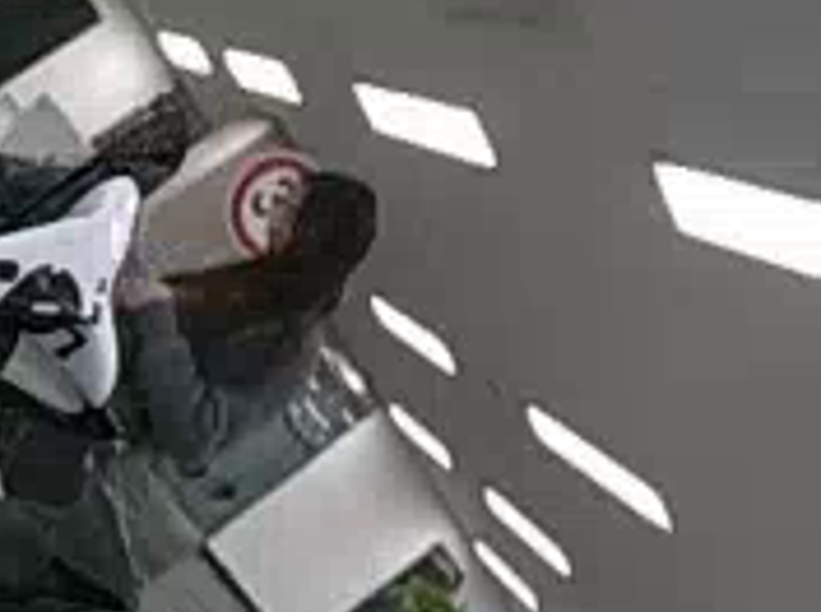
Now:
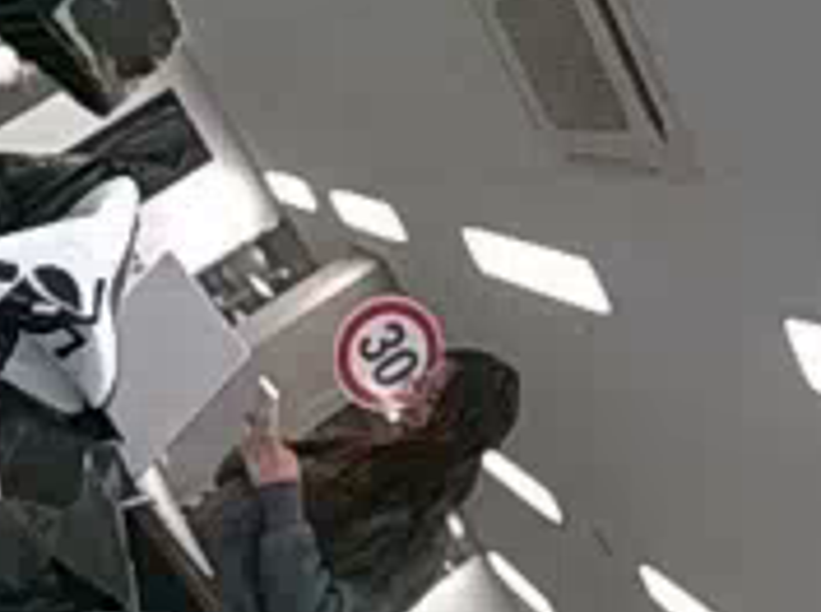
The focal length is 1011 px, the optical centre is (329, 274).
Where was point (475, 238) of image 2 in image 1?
[367, 95]
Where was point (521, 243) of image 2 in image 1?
[411, 98]
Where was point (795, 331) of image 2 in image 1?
[663, 175]
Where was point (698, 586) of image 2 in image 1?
[579, 423]
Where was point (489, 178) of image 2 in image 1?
[379, 30]
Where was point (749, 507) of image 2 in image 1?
[622, 346]
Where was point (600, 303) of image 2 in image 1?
[486, 157]
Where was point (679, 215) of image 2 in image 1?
[557, 66]
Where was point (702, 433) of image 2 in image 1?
[580, 278]
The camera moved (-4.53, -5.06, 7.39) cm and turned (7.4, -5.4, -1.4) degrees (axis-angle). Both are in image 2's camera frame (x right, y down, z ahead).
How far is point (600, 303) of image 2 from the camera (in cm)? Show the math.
Same point in image 1: (486, 157)
Lens distortion: small
With the camera's turn undone = (486, 157) rotated by (-7.4, 5.4, 1.4) degrees = (585, 292)
Shift in x = 585 - 600 = -15 px
Pixels from centre = 585 - 329 = 256 px
Depth = (focal length * move right - pixels from centre * move ahead) / shift = (1011 * (-4.53) - 256 * 7.39) / (-15) = (-4579.83 - 1891.84) / (-15) = -6471.67 / (-15) = 431.4 cm
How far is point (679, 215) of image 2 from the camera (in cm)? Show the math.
Same point in image 1: (557, 66)
Lens distortion: small
With the camera's turn undone = (557, 66) rotated by (-7.4, 5.4, 1.4) degrees = (658, 203)
Shift in x = 658 - 679 = -21 px
Pixels from centre = 658 - 329 = 329 px
Depth = (focal length * move right - pixels from centre * move ahead) / shift = (1011 * (-4.53) - 329 * 7.39) / (-21) = (-4579.83 - 2431.31) / (-21) = -7011.14 / (-21) = 333.9 cm
